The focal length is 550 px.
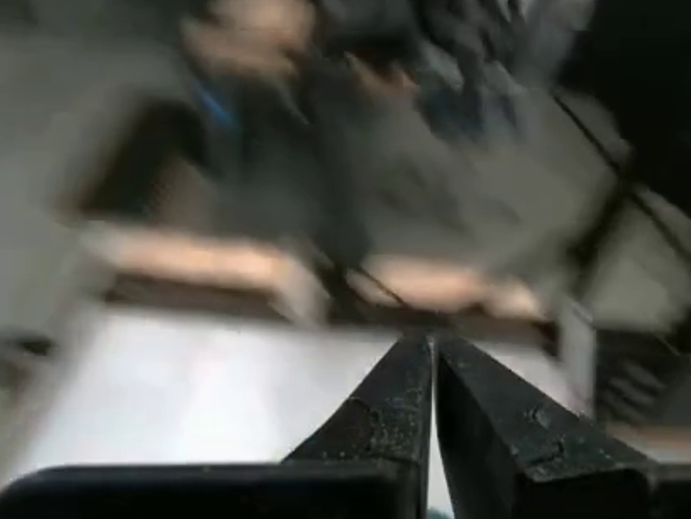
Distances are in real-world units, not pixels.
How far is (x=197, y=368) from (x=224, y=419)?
9.7cm

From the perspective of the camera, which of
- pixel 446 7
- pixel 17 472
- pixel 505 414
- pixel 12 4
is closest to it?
pixel 505 414

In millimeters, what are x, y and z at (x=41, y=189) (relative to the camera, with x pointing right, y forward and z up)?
(-1444, 2699, 335)

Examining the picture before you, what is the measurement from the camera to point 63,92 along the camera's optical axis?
3.462 meters

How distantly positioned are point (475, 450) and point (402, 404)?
1.3 centimetres

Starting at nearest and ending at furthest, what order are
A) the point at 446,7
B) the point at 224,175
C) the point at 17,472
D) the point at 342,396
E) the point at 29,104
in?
the point at 446,7, the point at 17,472, the point at 342,396, the point at 224,175, the point at 29,104

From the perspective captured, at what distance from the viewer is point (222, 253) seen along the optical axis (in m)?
0.974

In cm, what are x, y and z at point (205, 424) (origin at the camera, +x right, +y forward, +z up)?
(-17.6, 70.7, -21.0)

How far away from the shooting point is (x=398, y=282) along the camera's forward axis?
96.0cm

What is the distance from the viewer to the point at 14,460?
25.22 inches

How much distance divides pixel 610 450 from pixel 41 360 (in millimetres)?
829

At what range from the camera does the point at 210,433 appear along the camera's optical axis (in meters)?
0.697

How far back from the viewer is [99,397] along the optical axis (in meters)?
0.721

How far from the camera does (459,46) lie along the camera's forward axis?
416 mm

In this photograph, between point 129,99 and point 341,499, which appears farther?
point 129,99

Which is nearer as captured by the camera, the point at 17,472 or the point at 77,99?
the point at 17,472

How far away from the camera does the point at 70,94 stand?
11.332ft

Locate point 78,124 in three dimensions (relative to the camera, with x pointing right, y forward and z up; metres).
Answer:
(-1.510, 3.206, 0.766)

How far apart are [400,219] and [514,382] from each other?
101.32 inches

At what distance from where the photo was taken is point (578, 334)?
916mm

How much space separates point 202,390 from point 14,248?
1999 mm

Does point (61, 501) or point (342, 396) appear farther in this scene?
point (342, 396)

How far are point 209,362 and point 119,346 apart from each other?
0.127 meters
